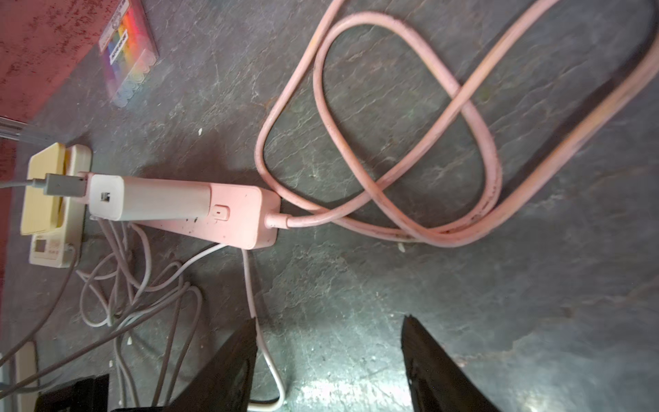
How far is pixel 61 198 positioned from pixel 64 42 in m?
0.315

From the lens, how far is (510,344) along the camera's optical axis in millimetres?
119

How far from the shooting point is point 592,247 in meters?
0.109

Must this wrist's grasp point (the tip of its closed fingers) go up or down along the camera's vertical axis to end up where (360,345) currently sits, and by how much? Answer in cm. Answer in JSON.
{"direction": "down", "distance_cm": 3.7}

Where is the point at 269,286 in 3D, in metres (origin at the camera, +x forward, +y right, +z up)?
(0.189, -0.046, -0.065)

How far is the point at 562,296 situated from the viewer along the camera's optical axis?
112 mm

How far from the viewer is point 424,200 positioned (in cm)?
14.4

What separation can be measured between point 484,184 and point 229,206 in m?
0.172

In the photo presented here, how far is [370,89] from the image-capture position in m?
0.168

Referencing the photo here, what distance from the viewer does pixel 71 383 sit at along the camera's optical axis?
136 mm

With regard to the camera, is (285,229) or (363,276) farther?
(285,229)

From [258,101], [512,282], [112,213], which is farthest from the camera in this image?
[258,101]

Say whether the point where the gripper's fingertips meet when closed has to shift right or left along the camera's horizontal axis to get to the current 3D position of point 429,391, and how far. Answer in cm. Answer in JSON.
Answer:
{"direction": "right", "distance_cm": 3.3}

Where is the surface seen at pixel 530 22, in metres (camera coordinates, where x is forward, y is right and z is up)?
(0.121, 0.108, 0.088)

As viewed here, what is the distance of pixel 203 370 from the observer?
7.2 cm

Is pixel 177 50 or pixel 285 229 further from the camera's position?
pixel 177 50

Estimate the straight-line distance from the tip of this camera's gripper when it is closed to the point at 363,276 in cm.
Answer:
6.6

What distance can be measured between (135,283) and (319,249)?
234 mm

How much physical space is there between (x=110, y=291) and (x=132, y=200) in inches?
10.02

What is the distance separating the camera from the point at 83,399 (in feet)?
0.495

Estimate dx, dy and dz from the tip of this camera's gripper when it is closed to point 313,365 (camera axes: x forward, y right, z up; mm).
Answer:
(70, -9, -59)

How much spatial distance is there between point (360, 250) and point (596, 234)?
0.116 meters

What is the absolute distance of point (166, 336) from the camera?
0.787ft

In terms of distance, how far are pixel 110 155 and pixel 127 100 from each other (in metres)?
0.080

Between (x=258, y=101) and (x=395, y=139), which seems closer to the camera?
(x=395, y=139)

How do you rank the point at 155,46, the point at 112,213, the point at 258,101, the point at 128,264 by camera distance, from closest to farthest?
the point at 112,213
the point at 258,101
the point at 128,264
the point at 155,46

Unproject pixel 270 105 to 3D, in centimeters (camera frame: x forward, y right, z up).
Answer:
(21.0, -4.9, 8.2)
